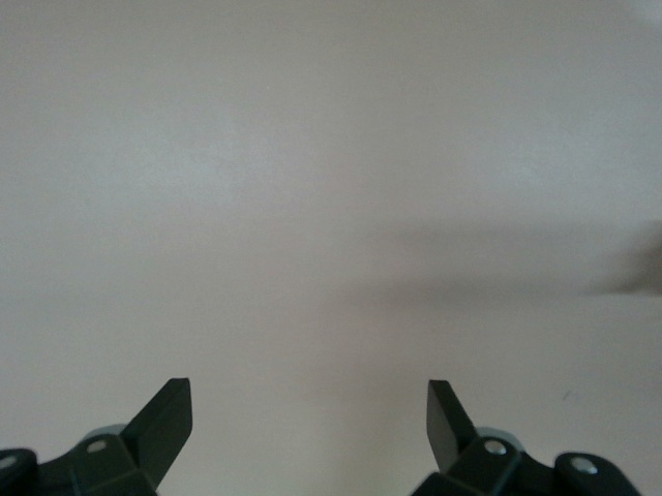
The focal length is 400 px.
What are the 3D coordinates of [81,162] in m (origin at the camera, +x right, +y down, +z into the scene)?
(-0.375, -0.133, 0.589)

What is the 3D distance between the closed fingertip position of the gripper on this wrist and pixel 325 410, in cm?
53.0

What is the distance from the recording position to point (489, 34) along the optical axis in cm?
57.0

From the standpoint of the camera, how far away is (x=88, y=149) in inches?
23.09

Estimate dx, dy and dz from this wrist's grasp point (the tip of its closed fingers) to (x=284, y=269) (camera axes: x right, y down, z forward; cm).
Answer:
(-6.5, -3.7, 45.4)

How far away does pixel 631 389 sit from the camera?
25.82 inches

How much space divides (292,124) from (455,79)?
24.6cm

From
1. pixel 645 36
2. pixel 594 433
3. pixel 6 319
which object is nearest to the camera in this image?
pixel 645 36

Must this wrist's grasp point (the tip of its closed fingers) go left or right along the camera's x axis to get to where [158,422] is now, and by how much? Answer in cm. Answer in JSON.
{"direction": "left", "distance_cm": 4.4}

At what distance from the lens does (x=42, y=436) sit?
65.6cm

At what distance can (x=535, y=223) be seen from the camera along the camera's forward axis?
61.3 centimetres

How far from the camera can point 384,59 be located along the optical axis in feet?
1.881

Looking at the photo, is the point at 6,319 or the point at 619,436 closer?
the point at 6,319

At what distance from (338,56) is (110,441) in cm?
57.5

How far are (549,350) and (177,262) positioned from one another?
60.8 cm

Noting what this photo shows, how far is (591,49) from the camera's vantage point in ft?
1.885

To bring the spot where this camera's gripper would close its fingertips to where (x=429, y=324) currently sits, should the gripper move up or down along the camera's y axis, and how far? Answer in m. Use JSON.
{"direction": "down", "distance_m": 0.053}

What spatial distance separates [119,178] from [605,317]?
0.786 meters

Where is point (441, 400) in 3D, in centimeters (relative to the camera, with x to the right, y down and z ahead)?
(3.5, 4.9, 13.2)

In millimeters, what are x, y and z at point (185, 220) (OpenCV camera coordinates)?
(-224, -48, 604)

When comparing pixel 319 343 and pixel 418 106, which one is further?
pixel 319 343

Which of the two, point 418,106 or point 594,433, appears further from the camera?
point 594,433

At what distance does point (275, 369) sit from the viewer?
0.643m

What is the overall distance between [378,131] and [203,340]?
421mm

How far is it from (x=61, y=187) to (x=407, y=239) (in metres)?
0.525

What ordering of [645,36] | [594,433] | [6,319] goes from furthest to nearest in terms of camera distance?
[594,433], [6,319], [645,36]

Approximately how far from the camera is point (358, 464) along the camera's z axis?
0.672 meters
